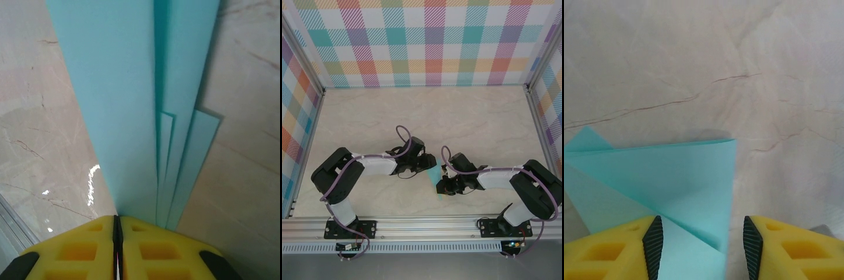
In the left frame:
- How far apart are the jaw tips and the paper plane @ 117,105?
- The fingertips are 0.050 metres from the paper plane @ 117,105.
